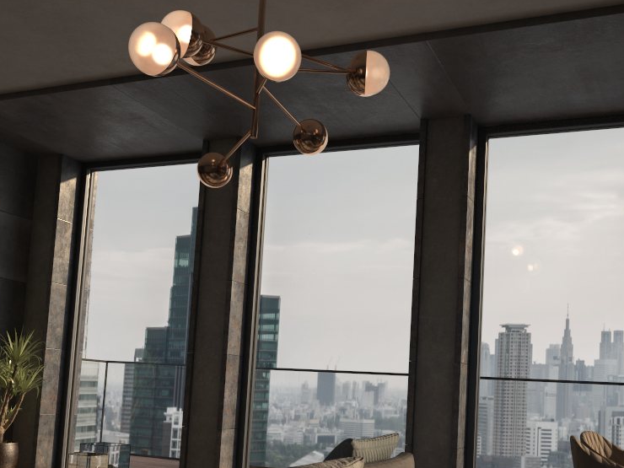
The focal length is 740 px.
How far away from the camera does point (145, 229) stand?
6925 millimetres

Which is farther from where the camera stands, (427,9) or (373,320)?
(373,320)

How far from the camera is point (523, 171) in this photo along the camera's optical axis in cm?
556

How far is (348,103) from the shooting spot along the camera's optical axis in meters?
5.48

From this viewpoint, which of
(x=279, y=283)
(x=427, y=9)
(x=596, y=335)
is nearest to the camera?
(x=427, y=9)

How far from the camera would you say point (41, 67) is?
5379 millimetres

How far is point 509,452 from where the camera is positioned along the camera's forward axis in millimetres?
5134

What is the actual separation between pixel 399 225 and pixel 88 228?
3105mm

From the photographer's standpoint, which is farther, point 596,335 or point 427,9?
point 596,335

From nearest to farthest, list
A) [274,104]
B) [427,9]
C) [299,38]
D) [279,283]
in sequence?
[427,9] → [299,38] → [274,104] → [279,283]

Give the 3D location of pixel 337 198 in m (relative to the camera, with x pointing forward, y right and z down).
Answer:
(6.16, 0.21, -0.28)

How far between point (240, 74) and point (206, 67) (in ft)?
0.76

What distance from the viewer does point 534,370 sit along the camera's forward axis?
5.19 meters

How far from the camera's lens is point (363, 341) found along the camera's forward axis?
5788 millimetres

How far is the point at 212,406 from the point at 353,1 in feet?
10.9

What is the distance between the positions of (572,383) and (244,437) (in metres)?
2.64

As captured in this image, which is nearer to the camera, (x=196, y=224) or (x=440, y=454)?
(x=440, y=454)

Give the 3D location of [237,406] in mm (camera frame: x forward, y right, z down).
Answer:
(6046, -618, 1422)

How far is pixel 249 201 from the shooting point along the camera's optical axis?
251 inches

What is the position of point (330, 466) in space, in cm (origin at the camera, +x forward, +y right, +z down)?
(224, 6, 72)

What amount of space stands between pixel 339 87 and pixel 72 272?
11.1 ft

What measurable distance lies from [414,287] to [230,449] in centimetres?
202

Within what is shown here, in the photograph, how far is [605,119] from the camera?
534 centimetres
